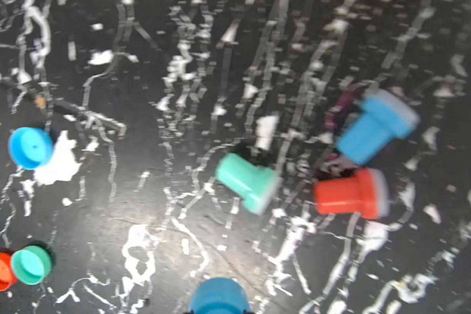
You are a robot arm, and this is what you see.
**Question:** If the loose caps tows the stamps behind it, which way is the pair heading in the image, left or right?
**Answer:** left

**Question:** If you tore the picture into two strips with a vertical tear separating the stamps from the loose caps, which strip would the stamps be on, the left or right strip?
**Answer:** right

